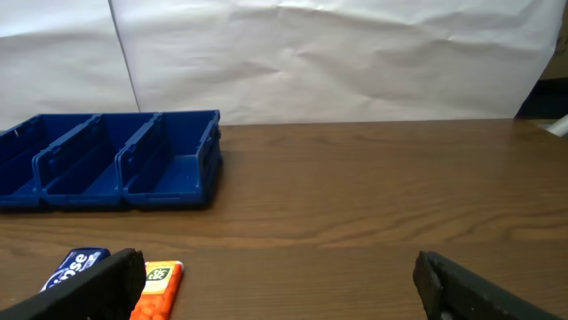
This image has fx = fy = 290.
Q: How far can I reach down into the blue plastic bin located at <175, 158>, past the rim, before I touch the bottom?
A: about 0.079 meters
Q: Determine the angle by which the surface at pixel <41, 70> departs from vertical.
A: about 1°
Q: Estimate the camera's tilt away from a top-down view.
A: about 60°
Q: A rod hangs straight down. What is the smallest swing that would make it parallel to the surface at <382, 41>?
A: about 1°
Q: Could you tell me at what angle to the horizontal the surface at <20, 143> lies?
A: about 86°
